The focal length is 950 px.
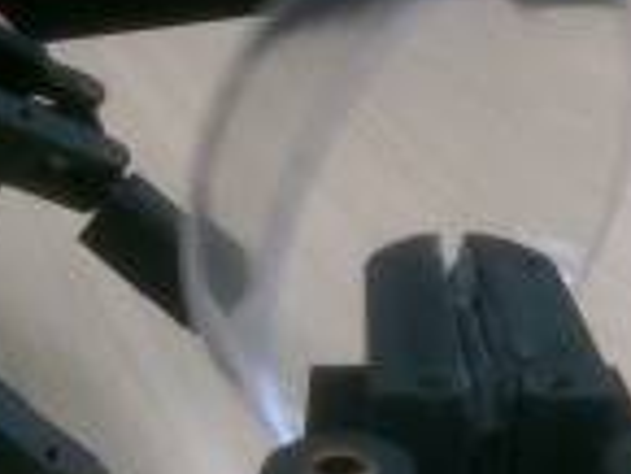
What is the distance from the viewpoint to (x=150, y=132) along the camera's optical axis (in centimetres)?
40.8

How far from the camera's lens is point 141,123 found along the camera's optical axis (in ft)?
1.358

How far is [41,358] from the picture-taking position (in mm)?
299

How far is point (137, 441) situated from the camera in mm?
277

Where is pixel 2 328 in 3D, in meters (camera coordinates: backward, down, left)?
(-0.308, 0.029, 0.100)

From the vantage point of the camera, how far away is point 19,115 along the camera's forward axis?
22.5 cm

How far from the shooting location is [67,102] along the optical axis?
0.243m

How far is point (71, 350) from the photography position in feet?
0.992

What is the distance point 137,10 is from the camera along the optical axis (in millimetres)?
895

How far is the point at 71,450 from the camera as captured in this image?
17.7cm
